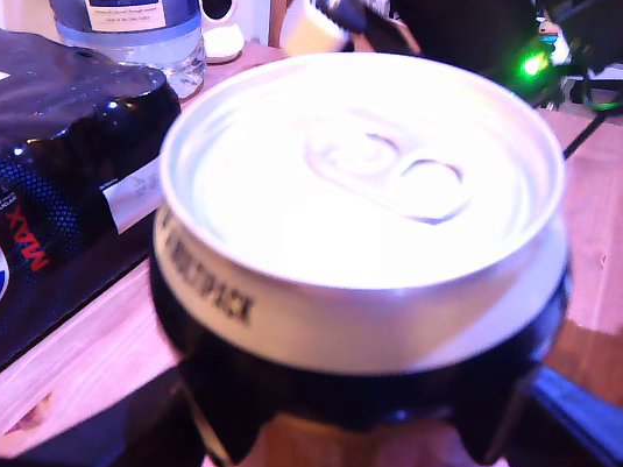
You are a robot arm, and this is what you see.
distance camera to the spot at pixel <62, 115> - 34.2 centimetres
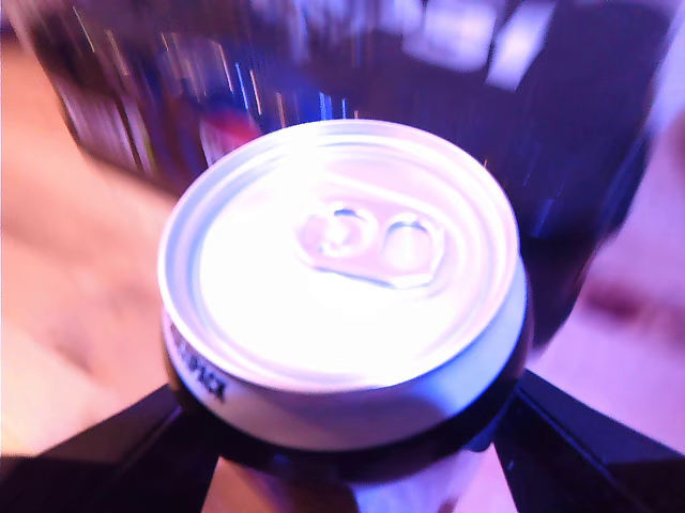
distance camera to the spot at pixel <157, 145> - 33.4 centimetres
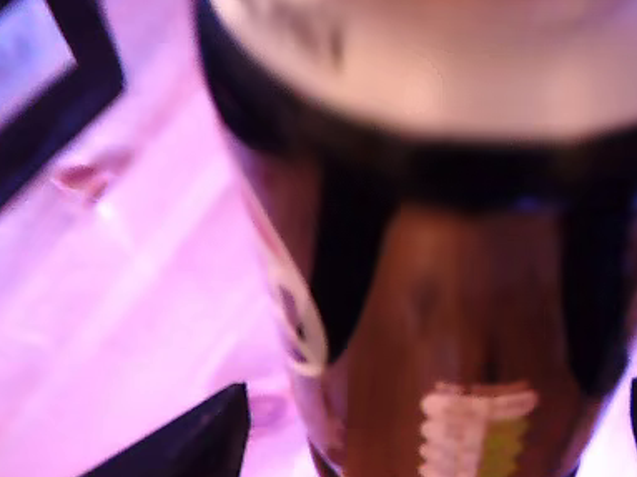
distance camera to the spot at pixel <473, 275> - 7.3 centimetres
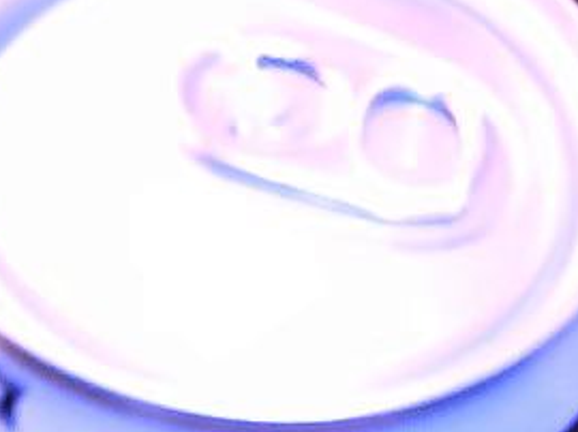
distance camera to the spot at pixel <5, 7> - 8.6 centimetres
